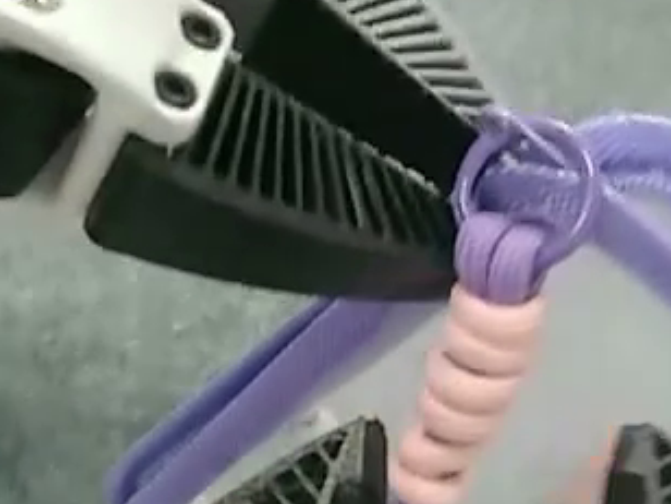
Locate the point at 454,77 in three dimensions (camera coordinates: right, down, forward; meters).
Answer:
(0.020, -0.030, 0.170)

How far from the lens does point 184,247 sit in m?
0.144

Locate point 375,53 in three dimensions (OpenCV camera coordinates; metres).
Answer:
(0.007, -0.033, 0.164)

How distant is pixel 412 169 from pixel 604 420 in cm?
6.5

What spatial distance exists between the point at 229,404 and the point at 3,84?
4.26 inches

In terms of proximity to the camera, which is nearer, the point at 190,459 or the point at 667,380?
the point at 667,380

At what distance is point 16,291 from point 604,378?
0.232 m

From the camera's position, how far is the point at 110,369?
1.135 feet

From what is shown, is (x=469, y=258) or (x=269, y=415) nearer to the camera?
(x=469, y=258)

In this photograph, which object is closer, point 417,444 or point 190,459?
point 417,444

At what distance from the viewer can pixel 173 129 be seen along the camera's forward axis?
0.433 feet

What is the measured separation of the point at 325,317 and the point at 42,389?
0.173 meters

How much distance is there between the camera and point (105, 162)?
0.455ft

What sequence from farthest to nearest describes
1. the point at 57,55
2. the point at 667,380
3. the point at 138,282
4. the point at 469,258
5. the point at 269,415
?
the point at 138,282, the point at 269,415, the point at 667,380, the point at 469,258, the point at 57,55

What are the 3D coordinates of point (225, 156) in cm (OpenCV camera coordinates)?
(-1.5, -1.3, 14.1)

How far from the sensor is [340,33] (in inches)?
6.47

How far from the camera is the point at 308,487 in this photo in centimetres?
11.6

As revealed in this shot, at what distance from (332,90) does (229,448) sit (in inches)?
3.59

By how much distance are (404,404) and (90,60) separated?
0.099 m

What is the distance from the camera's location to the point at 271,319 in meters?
0.378

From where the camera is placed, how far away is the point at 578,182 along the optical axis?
150 millimetres

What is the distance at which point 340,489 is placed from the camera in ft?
0.377

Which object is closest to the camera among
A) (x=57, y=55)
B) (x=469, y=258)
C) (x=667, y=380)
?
(x=57, y=55)
